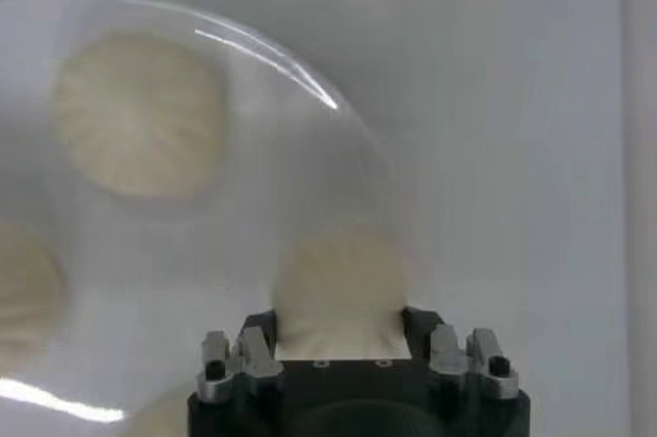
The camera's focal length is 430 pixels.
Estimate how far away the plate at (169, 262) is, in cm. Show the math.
Real span: about 20.8 cm
Edge pixels: (149, 0), (149, 402)
Apparent span = 402 - 0 = 402 px
Distance from the camera = focal length * real span / apparent span = 430 * 20.8 / 402 = 22.2 cm
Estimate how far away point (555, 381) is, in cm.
31.2
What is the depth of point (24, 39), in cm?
20.2
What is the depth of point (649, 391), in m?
0.330
